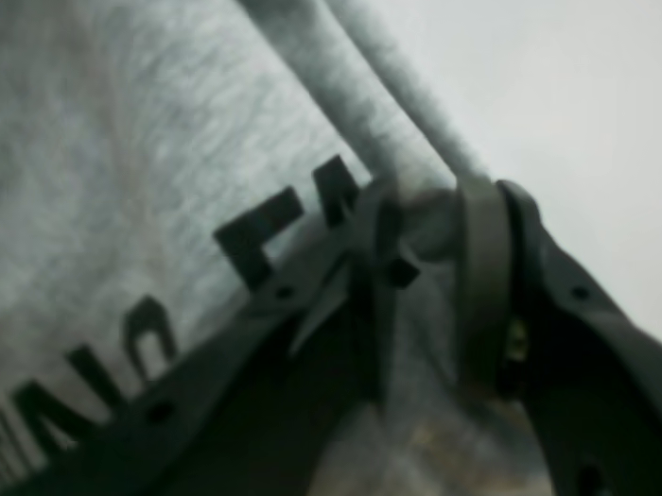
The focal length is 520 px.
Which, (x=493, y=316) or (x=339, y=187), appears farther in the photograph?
(x=339, y=187)

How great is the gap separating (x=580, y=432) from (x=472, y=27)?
0.298 feet

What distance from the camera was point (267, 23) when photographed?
0.129m

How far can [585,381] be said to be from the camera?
7.0 cm

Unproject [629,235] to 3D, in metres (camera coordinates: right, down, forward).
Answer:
(0.068, -0.003, 0.107)

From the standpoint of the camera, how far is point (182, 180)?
0.132m

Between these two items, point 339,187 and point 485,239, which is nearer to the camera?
point 485,239

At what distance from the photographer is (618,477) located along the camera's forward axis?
0.202 ft

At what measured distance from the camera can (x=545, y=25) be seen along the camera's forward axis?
108 millimetres

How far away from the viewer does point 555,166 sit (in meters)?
0.112

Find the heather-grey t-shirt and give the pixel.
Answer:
(43,145)

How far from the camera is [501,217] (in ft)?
0.295

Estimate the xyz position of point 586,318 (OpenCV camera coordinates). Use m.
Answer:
(0.037, 0.011, 0.070)

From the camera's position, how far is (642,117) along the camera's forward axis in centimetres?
10.1

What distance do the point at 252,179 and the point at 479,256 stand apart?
62 mm

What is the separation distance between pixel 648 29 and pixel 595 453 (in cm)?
8.7
